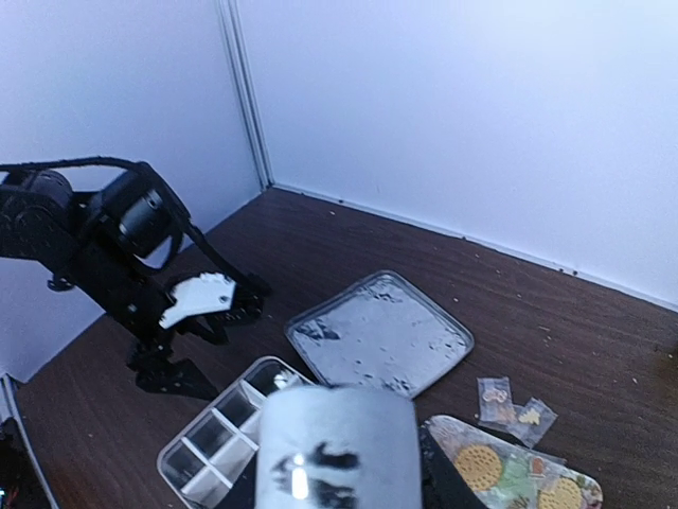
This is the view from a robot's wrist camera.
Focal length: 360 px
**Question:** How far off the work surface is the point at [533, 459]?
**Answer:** 0.7 inches.

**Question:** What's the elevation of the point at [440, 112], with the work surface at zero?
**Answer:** 8.0 inches.

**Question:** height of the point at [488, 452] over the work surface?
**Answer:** 0.7 inches.

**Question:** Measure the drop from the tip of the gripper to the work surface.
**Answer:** 10.8 inches.

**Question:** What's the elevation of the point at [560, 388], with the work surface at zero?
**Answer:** 0.0 inches.

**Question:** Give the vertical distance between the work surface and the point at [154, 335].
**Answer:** 5.8 inches.

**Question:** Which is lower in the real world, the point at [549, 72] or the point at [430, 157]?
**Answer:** The point at [430, 157].

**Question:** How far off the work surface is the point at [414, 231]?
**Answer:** 0.0 inches.

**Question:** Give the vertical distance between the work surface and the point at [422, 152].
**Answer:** 5.1 inches.

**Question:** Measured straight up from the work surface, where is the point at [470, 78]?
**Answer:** 10.4 inches.

